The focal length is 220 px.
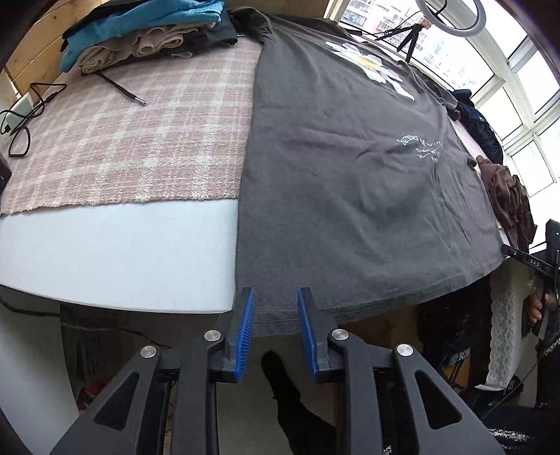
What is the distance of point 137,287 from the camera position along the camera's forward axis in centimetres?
11.9

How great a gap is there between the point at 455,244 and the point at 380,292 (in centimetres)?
16.0

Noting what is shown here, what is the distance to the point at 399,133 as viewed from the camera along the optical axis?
0.23 metres

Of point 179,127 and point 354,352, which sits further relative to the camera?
point 179,127

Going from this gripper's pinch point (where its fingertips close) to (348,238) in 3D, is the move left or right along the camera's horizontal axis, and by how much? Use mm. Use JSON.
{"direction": "right", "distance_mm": 57}

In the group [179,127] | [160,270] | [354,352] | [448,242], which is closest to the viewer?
[354,352]

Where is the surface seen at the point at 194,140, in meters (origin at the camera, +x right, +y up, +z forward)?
(-0.072, 0.083, 0.162)

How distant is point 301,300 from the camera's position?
0.10 m

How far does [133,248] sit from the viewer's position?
0.12 meters

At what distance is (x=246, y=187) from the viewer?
0.515 feet

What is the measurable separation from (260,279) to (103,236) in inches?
4.86

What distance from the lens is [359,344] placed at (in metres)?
0.07

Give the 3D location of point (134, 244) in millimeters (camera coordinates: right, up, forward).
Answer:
(-101, -5, 126)

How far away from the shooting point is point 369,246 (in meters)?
0.17

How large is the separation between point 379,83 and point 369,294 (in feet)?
1.17

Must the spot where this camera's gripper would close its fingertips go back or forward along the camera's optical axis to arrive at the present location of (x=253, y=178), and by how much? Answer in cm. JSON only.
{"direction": "forward", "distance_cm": 3.1}

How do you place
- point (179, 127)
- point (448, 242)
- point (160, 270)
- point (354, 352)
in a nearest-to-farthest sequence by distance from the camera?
point (354, 352) → point (160, 270) → point (179, 127) → point (448, 242)

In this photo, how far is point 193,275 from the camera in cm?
13.1

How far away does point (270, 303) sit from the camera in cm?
13.6

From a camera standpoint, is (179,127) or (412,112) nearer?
(179,127)

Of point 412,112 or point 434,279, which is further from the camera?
point 412,112

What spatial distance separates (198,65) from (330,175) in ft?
0.74

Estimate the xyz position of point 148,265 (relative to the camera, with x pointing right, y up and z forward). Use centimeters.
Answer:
(-8.8, -2.0, 12.5)

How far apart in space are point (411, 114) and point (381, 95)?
0.06 metres

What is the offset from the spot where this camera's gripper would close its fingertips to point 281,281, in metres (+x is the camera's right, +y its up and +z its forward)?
(0.002, 0.004, 0.012)

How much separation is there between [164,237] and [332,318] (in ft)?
0.38

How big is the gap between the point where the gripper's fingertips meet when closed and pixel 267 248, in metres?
0.03
